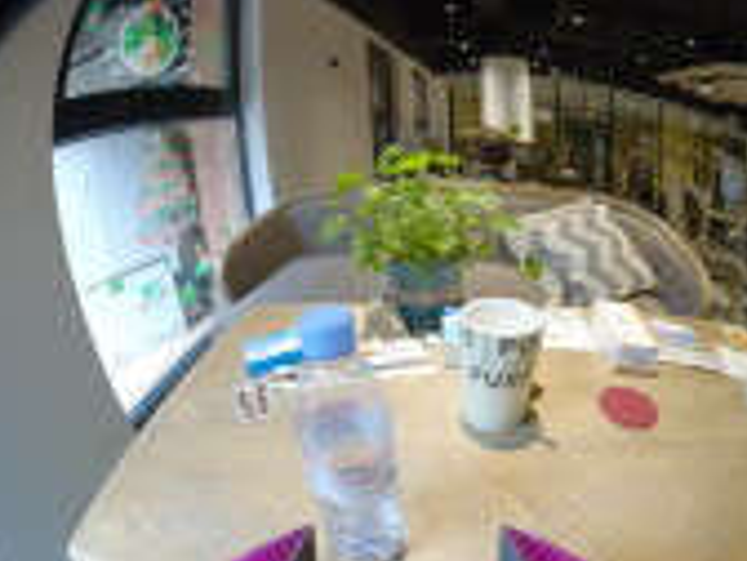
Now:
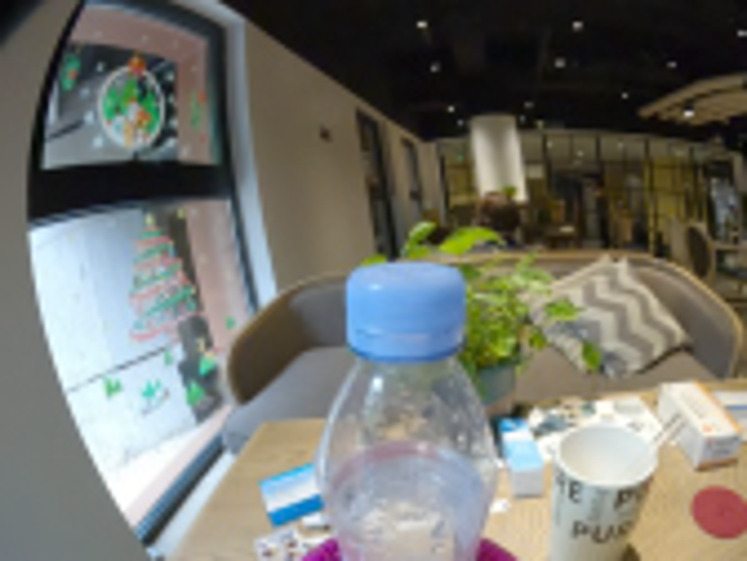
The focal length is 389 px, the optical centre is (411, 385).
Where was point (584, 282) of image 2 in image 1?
[562, 218]
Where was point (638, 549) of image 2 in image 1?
[540, 416]
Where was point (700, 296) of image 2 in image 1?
[674, 247]
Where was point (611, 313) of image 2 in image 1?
[583, 249]
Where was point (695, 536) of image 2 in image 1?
[597, 418]
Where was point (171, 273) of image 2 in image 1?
[175, 185]
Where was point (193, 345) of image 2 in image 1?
[190, 250]
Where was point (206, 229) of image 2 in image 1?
[211, 145]
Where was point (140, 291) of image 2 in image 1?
[146, 201]
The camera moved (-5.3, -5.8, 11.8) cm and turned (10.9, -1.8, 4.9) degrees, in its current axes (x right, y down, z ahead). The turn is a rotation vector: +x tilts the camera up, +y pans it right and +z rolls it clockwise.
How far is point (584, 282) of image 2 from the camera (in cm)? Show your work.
Match in image 1: (562, 218)
Lens distortion: too large to triangulate
Depth ~ 129.5 cm
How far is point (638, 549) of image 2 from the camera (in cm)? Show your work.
Match in image 1: (540, 416)
Lens distortion: too large to triangulate
Depth ~ 32.0 cm
